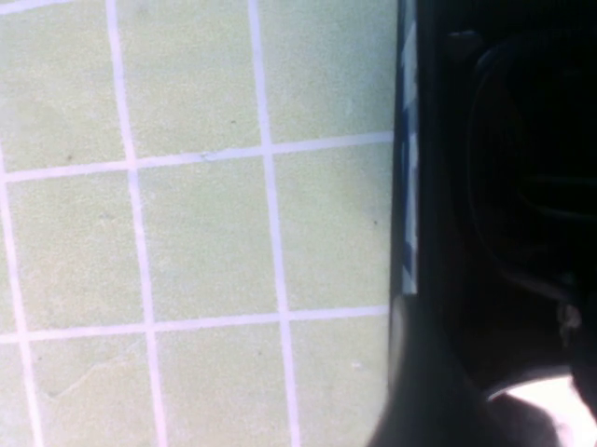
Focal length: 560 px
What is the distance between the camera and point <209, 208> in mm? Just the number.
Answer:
160
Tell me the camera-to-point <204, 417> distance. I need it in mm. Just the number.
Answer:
166
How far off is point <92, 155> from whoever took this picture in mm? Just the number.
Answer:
161
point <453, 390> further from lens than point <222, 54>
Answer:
nope
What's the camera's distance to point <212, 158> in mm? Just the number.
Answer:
158
